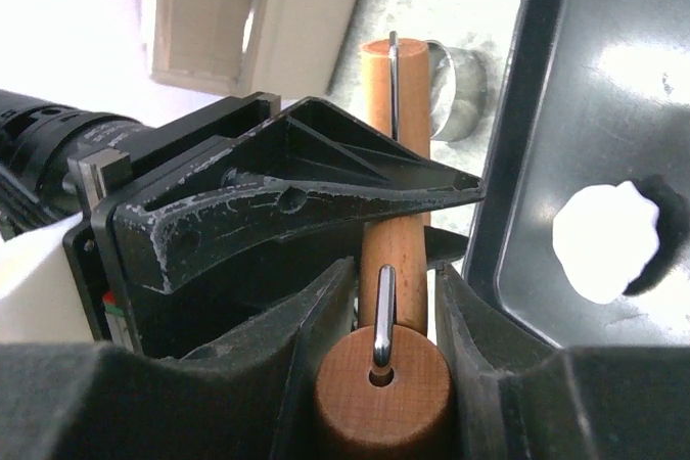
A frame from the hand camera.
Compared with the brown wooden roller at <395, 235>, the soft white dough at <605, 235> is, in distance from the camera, farther.
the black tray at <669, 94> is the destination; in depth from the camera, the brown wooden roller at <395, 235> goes farther
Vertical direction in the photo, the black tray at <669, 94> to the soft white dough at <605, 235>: down.
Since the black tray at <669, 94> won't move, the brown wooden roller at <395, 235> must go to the right in the image to meet it.
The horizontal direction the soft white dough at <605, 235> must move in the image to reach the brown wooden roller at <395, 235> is left.
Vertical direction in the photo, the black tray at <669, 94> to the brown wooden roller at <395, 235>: down.
